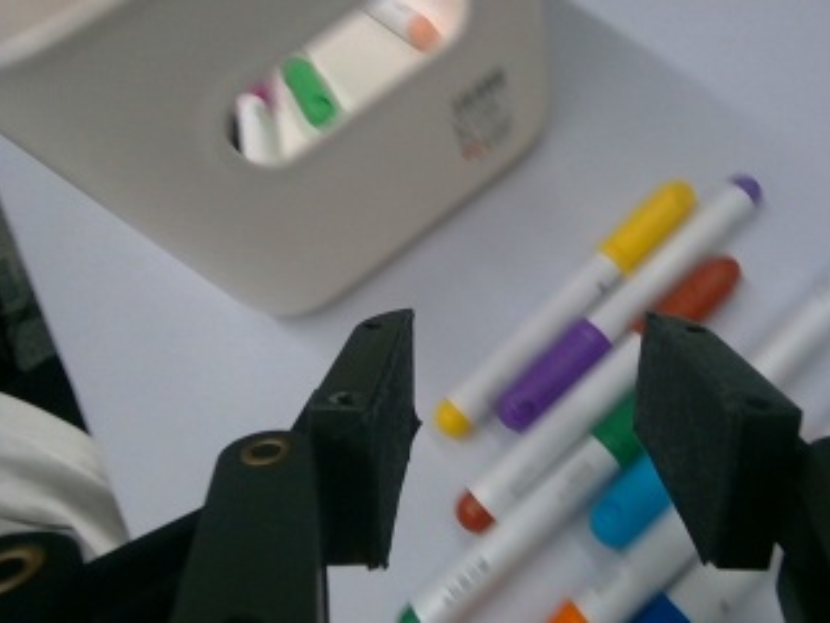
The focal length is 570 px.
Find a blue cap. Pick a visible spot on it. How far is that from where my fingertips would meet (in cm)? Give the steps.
Where the fingertips would meet: pixel (516, 344), depth ~ 11.2 cm
Blue cap: pixel (634, 502), depth ~ 17.9 cm
Forward = object depth - fingertip depth = 17.9 - 11.2 = 6.7 cm
Right of the fingertips ~ 4.3 cm
Down from the fingertips ~ 5.4 cm
Straight-line distance = sqrt(forward**2 + right**2 + down**2) = sqrt(6.7**2 + 4.3**2 + 5.4**2) = 9.6 cm
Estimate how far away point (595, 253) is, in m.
0.219
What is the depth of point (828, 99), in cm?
24.1
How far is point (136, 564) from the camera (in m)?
0.062
